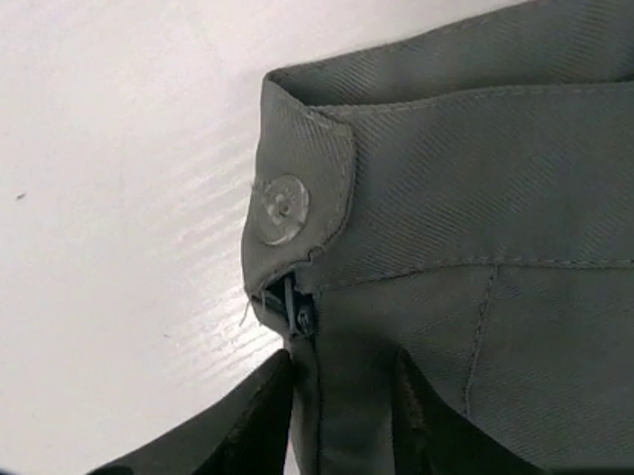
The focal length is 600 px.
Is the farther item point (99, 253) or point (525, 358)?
point (99, 253)

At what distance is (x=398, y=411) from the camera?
116mm

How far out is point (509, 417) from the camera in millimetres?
133

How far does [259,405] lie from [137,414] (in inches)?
3.46

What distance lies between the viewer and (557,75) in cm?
12.4

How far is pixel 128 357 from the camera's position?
0.573ft

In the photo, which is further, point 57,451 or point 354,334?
point 57,451

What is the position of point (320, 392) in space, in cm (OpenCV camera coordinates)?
(0.1, 3.8, 14.3)

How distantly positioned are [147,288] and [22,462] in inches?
3.09

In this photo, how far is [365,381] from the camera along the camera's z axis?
14.2cm

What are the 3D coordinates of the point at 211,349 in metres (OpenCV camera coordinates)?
(-0.029, 0.031, 0.167)

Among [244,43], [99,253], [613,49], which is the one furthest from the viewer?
[99,253]

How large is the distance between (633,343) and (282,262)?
8.0cm

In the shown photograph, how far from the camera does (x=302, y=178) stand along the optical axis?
5.26 inches

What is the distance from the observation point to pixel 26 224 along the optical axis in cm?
17.6

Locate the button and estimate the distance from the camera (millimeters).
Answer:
[282, 207], 136 millimeters

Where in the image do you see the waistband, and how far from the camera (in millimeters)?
[561,134], 124 millimeters

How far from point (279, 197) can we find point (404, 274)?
0.108 ft

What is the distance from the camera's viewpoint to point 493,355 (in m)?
0.132
